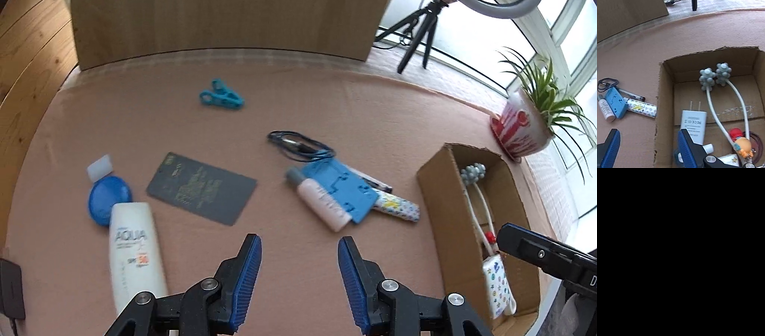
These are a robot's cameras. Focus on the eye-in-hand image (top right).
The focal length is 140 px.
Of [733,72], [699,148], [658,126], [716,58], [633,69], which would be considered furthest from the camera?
[633,69]

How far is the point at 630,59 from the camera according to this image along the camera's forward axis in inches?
12.57

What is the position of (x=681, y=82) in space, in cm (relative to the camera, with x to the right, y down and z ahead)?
(0.1, -0.3, 25.0)

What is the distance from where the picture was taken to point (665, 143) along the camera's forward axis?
0.172 meters

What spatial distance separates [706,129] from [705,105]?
37 millimetres

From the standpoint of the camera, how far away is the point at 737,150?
0.485ft

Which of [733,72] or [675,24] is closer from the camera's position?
[733,72]

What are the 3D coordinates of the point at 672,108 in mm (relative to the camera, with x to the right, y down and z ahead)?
(-14, 39, 221)

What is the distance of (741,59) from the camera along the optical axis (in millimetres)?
209

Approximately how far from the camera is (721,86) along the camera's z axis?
0.231m

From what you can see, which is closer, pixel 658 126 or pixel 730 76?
pixel 658 126

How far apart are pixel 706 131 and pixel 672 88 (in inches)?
3.65

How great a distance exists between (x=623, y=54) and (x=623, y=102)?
157 millimetres

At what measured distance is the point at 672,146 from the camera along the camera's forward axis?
197 millimetres

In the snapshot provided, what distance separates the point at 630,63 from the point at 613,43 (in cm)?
13.2

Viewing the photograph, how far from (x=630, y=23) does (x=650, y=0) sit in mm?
99

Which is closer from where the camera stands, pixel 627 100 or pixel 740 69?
pixel 740 69

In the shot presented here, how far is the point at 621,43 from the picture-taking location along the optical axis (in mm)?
366

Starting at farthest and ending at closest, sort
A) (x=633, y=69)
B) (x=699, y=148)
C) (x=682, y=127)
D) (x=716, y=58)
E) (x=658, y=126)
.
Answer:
(x=633, y=69) > (x=716, y=58) > (x=682, y=127) > (x=658, y=126) > (x=699, y=148)

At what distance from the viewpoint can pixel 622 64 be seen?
0.319 m

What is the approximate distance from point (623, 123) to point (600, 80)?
138 millimetres

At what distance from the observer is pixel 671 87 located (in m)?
0.233

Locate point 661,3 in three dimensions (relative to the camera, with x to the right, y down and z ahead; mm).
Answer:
(-45, -241, 361)
